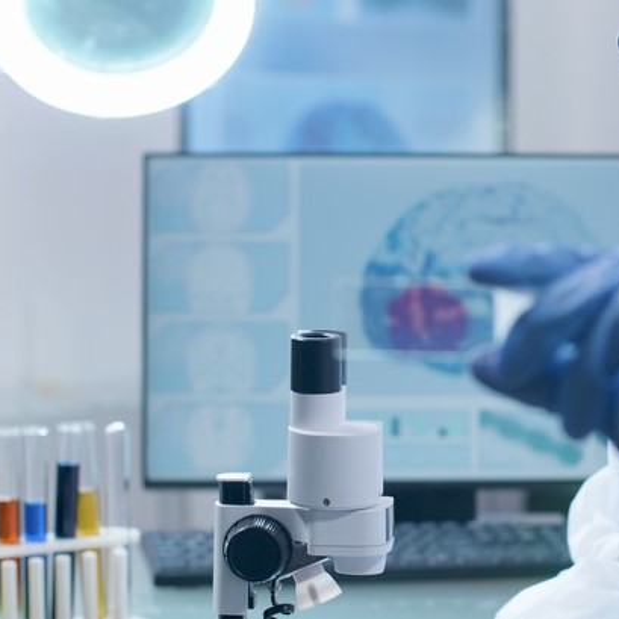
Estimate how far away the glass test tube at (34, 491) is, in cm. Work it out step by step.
Edges: (36, 425), (36, 542)
Physical span ≈ 9.9 cm
Span in the image = 542 - 425 = 117 px
Focal length ≈ 1310 px
Distance from the camera = focal length * physical span / span in the image = 1310 * 9.9 / 117 = 110.8 cm
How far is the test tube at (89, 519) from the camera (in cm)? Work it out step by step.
Edges: (88, 421), (99, 618)
Physical span ≈ 17.0 cm
Span in the image = sqrt((99 - 88)^2 + (618 - 421)^2) = 197 px
Distance from the camera = focal length * physical span / span in the image = 1310 * 17.0 / 197 = 113.0 cm
